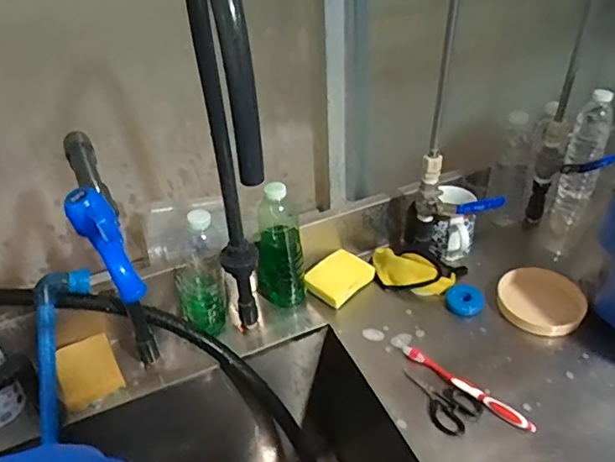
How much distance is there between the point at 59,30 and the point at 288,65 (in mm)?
322

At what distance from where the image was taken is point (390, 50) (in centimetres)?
116.2

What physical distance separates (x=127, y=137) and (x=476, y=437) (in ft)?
2.071

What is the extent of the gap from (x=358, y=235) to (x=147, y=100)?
1.316 ft

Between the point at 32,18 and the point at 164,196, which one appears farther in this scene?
the point at 164,196

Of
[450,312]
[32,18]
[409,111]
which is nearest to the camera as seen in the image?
[32,18]

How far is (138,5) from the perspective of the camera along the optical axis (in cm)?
67.3

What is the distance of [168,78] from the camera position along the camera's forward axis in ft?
2.438

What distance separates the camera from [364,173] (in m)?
0.955

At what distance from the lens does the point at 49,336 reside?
664mm

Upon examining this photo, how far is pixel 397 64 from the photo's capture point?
1.178 metres

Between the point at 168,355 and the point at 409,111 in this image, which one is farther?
the point at 409,111

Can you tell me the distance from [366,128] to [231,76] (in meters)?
0.574

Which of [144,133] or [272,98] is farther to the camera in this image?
[272,98]

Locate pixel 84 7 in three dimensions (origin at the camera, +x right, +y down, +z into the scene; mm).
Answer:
(-283, -283, 654)

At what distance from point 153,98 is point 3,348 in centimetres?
40.0

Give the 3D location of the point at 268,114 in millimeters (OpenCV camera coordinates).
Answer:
(-66, -198, 877)

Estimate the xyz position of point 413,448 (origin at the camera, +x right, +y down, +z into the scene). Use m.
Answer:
(0.128, 0.262, 0.623)

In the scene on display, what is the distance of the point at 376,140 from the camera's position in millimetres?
952

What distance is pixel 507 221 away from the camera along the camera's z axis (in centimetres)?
93.4

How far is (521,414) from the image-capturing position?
63.8 centimetres

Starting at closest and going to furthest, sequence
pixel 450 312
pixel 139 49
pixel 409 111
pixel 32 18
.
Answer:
pixel 32 18, pixel 139 49, pixel 450 312, pixel 409 111

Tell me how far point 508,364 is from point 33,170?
71.9cm
